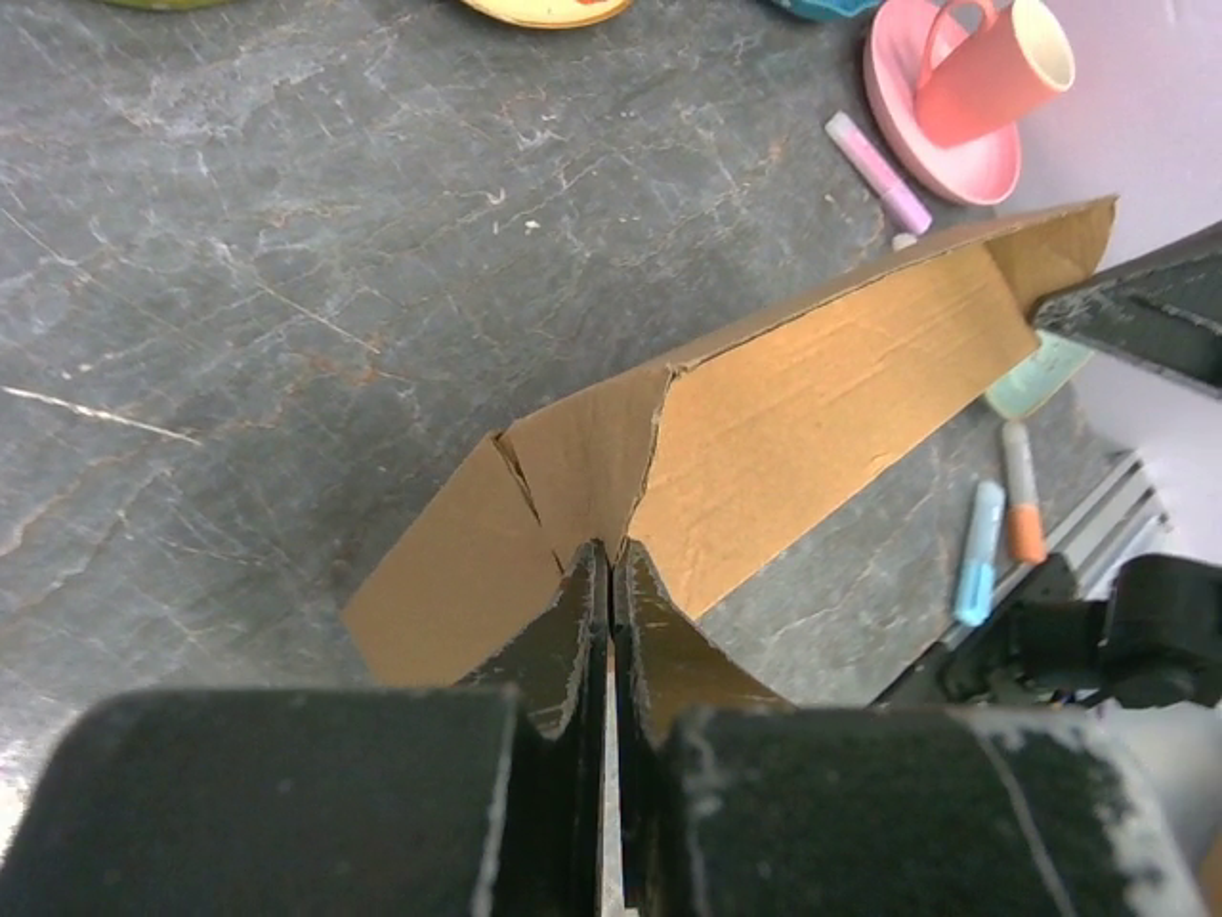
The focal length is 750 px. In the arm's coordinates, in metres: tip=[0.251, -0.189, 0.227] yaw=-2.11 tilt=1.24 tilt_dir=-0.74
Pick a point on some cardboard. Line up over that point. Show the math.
Cardboard: at (722, 447)
Going straight down, the gripper lands at: (528, 581)
Error right in the image ≈ 0.043 m
Error up in the image ≈ 0.035 m
Image right, in the arm's axes = (cos(yaw), sin(yaw)) = (cos(-2.11), sin(-2.11)) = (-0.513, -0.858)
Image up, in the arm's axes = (-sin(yaw), cos(yaw)) = (0.858, -0.513)
Move = error right × image right + error up × image up = 0.043 × (-0.513, -0.858) + 0.035 × (0.858, -0.513) = (0.008, -0.055) m
Goal = tip + move = (0.251, -0.189) + (0.008, -0.055) = (0.259, -0.244) m
Distance to move = √(0.008² + (-0.055)²) = 0.056 m
Lined up to begin with (within 0.02 m)? 0.056 ≥ 0.02, so no
